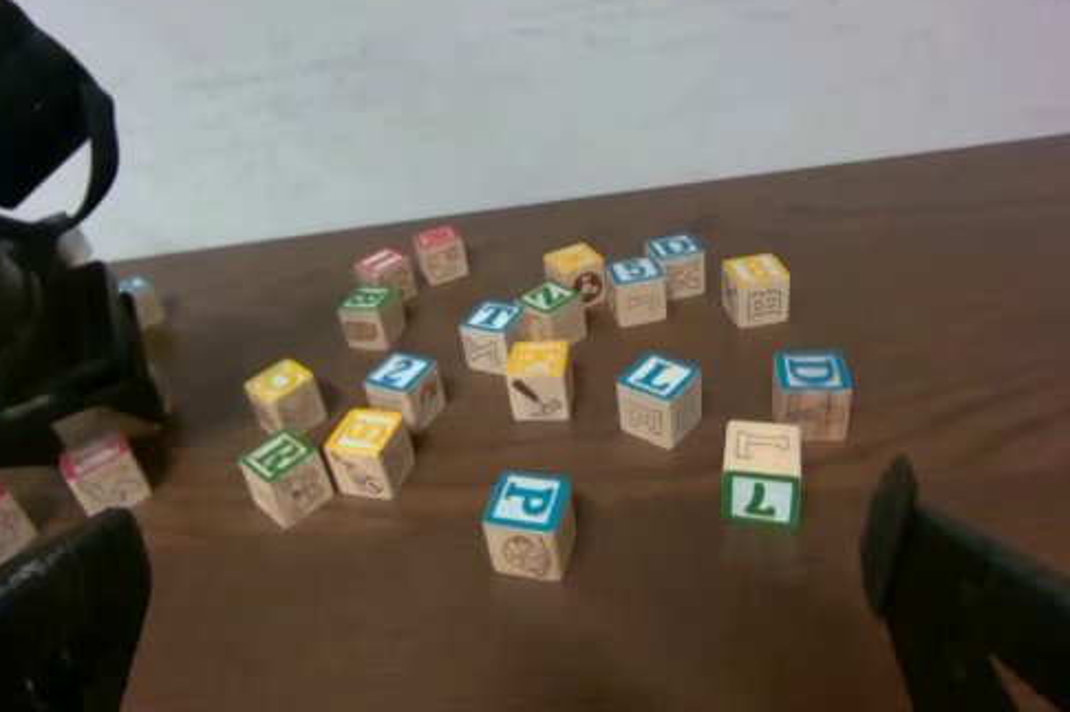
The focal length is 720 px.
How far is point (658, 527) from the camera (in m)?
0.306
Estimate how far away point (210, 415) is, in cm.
42.7
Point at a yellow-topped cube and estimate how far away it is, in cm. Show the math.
Location: (539, 362)
Opposite edges: (539, 342), (539, 419)
Apparent span = 419 − 342 = 77 px
Actual span ≈ 4.0 cm
Depth = focal length × actual span ÷ apparent span = 720 × 4.0 ÷ 77 = 37.4 cm
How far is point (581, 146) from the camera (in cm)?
59.7
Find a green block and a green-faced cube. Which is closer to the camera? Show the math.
Green block: pixel (760, 494), depth ≈ 28.9 cm
Green-faced cube: pixel (283, 468), depth ≈ 32.9 cm
Comparison: 28.9 < 32.9
Closer: green block
